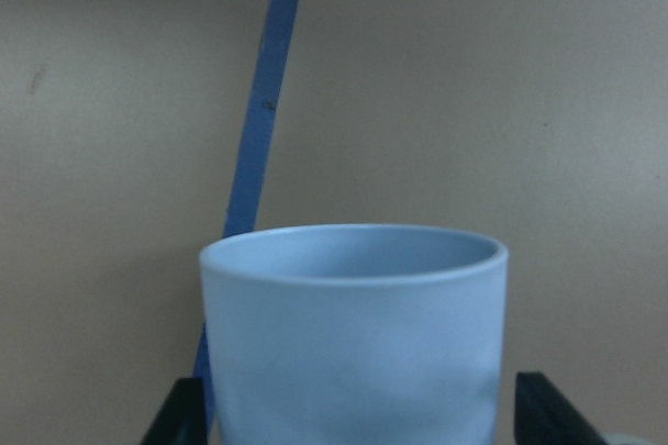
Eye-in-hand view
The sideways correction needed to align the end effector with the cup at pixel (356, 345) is 0.3 cm to the left.
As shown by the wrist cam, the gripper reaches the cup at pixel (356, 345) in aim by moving up.
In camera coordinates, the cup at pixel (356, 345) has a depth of 11.1 cm.
